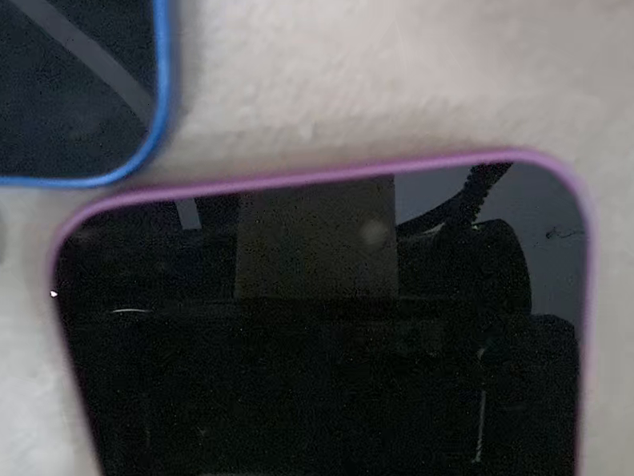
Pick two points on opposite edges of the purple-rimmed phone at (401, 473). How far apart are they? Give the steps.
Real size ≈ 7.8 cm
Edge pixels: (103, 473), (575, 473)
Size in pixels = 575 - 103 = 472 px
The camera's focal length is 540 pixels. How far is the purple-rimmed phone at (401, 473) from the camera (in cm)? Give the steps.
Distance = focal length · real size / size in pixels = 540 · 7.8 / 472 = 8.9 cm
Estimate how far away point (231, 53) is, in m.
0.069
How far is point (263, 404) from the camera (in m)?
0.084
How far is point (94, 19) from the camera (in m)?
0.063
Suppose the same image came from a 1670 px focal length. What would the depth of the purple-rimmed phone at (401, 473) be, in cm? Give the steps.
Distance = focal length · real size / size in pixels = 1670 · 7.8 / 472 = 27.6 cm
